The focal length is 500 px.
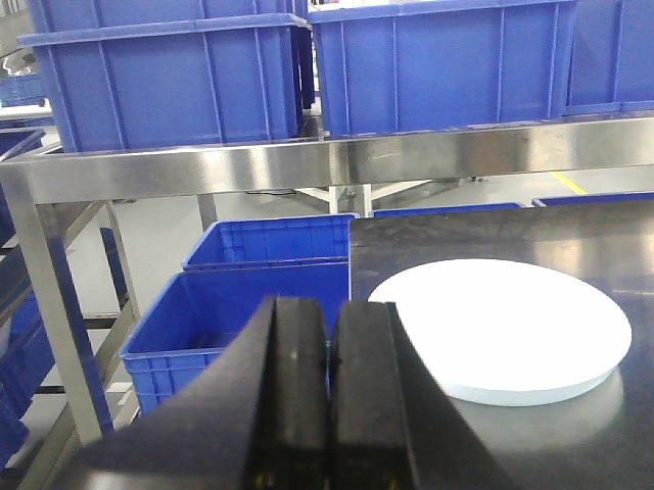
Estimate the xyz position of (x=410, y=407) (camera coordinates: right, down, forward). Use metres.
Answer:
(0.015, 0.029, 0.079)

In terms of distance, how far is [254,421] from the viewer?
0.069 metres

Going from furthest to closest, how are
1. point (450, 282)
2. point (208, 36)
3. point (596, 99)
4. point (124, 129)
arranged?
point (596, 99) > point (124, 129) > point (208, 36) > point (450, 282)

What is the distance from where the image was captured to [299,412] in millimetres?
83

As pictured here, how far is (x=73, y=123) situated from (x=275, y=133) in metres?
0.277

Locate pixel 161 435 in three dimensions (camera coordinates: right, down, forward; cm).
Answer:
(-1.9, 2.7, 6.4)

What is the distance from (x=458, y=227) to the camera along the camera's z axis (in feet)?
1.962

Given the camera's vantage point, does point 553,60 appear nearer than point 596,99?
Yes

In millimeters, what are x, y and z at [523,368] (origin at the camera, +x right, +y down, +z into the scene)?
(145, 100, 349)

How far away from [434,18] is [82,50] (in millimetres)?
453

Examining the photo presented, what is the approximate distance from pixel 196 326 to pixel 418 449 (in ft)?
4.037

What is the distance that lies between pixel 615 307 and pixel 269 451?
1.235 feet

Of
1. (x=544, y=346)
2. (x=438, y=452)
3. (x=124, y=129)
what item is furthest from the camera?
(x=124, y=129)

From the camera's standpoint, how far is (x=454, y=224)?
609mm

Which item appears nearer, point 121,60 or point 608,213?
point 608,213

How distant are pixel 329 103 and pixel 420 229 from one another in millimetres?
217

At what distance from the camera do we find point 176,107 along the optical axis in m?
0.680

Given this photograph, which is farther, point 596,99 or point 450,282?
point 596,99

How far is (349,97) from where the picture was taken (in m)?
0.677

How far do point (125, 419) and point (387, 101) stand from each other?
2.770 ft

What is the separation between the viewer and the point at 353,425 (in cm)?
7.5

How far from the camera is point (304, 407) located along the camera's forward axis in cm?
8.5

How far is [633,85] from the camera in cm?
74.6
